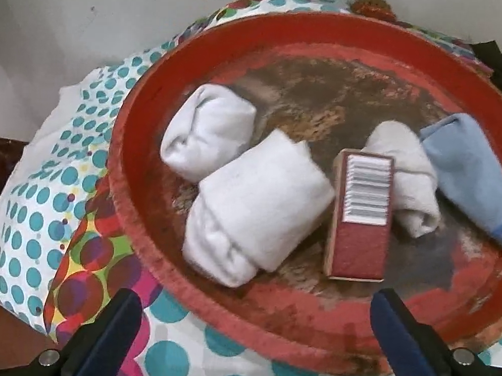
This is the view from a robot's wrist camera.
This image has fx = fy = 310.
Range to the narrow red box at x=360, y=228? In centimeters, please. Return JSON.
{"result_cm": 13.7}
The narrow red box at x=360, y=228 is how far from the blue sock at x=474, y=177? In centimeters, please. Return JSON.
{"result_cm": 9.9}
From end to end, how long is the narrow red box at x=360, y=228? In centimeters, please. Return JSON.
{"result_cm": 6.0}
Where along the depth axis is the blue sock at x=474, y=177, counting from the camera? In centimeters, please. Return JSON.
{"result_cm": 16.3}
